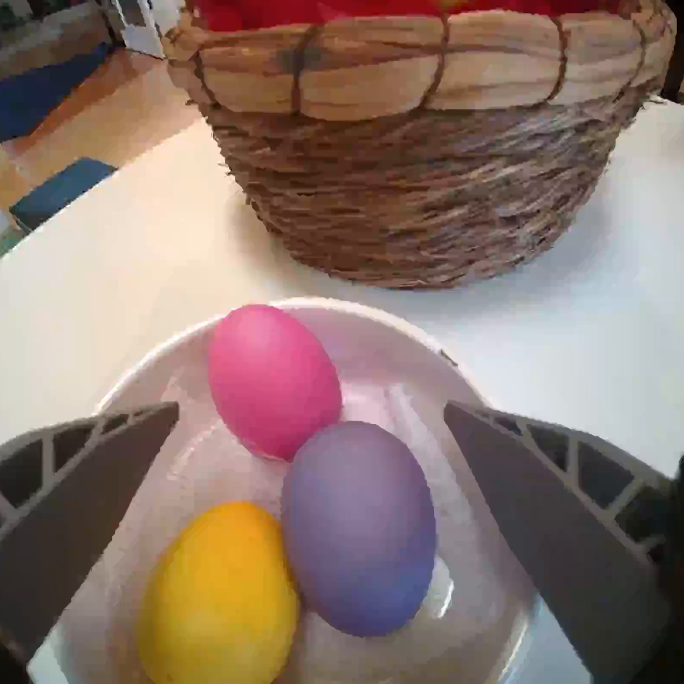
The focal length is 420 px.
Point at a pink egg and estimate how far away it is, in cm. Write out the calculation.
Pixel: (273, 380)
Endpoints: (221, 417), (318, 338)
Apparent size = sqrt((318 - 221)^2 + (417 - 338)^2) = 125 px
Physical size: about 3.9 cm
Distance from the camera = focal length * physical size / apparent size = 420 * 3.9 / 125 = 13.1 cm
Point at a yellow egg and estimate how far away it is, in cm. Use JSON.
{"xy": [219, 604], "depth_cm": 8.9}
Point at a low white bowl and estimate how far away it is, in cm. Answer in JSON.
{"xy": [379, 392], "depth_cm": 15.4}
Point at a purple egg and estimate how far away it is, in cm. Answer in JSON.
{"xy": [359, 527], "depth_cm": 9.6}
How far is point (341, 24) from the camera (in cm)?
12.0
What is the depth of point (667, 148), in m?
0.27
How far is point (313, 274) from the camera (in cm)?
23.0
